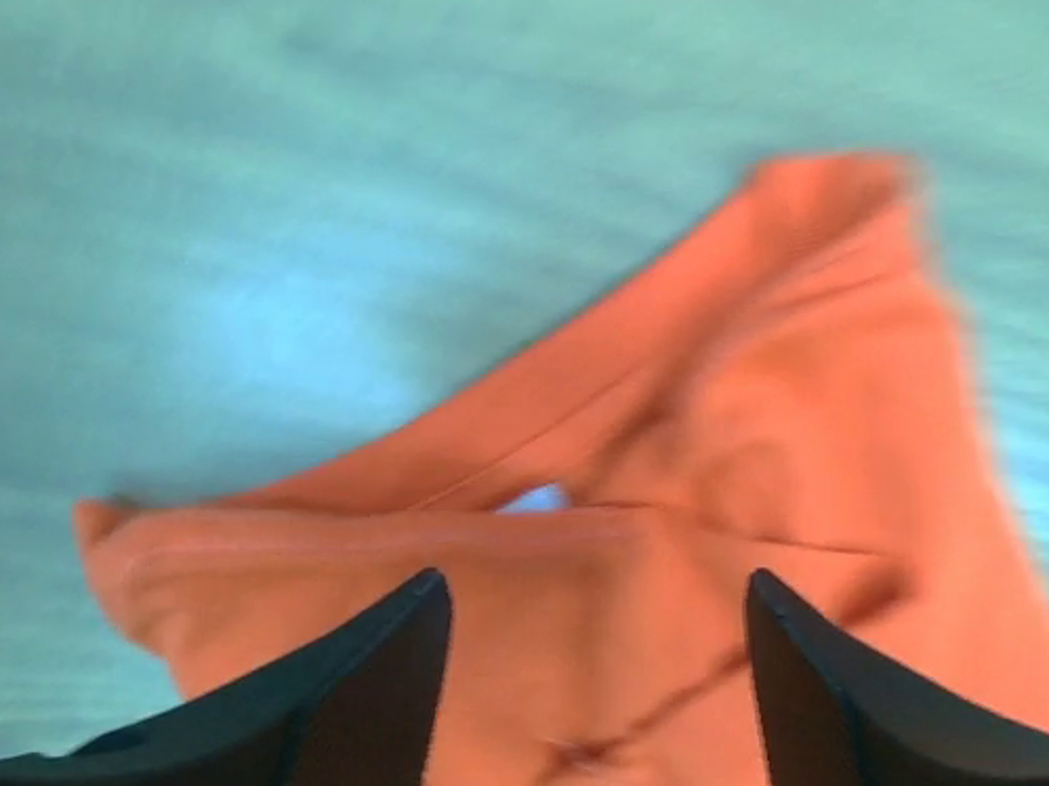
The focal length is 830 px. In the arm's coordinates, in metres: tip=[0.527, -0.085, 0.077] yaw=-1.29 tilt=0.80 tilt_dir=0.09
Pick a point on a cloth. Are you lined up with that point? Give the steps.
Cloth: at (764, 402)
Where the gripper would land if lowered straight down: (562, 544)
Offset right in the picture ≈ 0.048 m
Offset up in the picture ≈ 0.034 m
Picture right, in the arm's axes = (cos(yaw), sin(yaw)) = (cos(-1.29), sin(-1.29)) = (0.277, -0.961)
Picture up, in the arm's axes = (-sin(yaw), cos(yaw)) = (0.961, 0.277)
Move = offset right × picture right + offset up × picture up = 0.048 × (0.277, -0.961) + 0.034 × (0.961, 0.277) = (0.046, -0.037) m
Goal = tip + move = (0.527, -0.085) + (0.046, -0.037) = (0.573, -0.122) m
Length of the move = √(0.046² + (-0.037)²) = 0.059 m
Lined up (within 0.02 m)? 0.059 ≥ 0.02, so no
